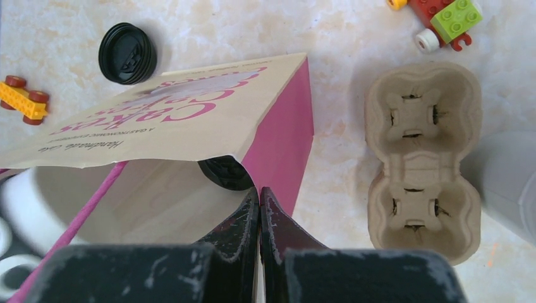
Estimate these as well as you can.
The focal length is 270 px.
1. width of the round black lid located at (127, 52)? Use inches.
4 inches wide.
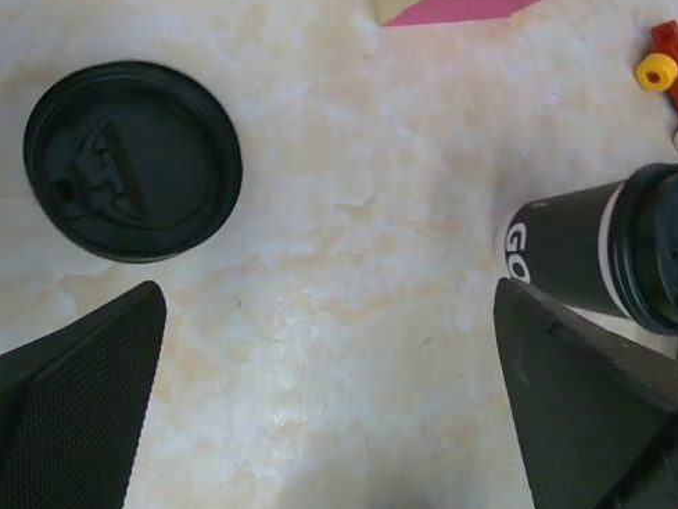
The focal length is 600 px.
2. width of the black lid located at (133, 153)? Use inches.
4 inches wide.
